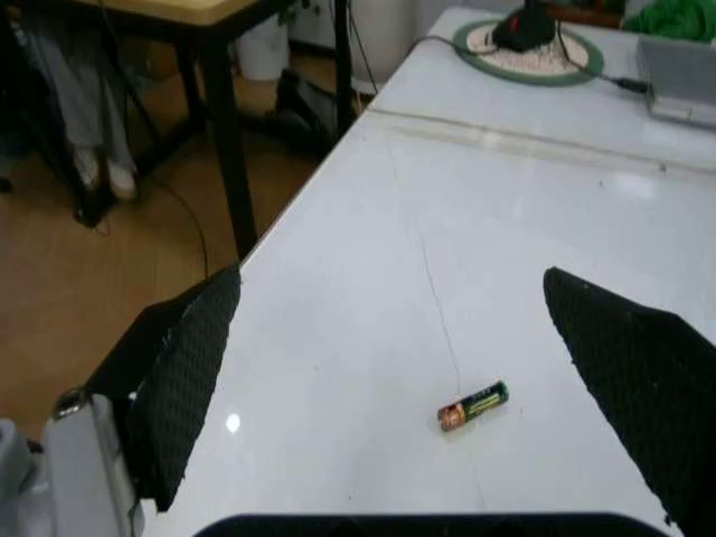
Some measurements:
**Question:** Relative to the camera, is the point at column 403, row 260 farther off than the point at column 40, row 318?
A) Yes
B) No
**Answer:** B)

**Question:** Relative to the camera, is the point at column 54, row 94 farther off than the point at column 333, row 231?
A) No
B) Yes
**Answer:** B)

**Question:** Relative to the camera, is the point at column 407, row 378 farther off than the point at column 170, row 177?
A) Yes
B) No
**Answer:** B)

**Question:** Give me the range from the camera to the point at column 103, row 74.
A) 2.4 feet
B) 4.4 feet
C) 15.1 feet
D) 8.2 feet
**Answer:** B)

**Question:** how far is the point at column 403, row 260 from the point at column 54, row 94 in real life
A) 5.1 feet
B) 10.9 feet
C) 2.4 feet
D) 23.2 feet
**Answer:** A)

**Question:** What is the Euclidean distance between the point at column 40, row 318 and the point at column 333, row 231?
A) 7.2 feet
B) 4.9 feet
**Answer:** B)

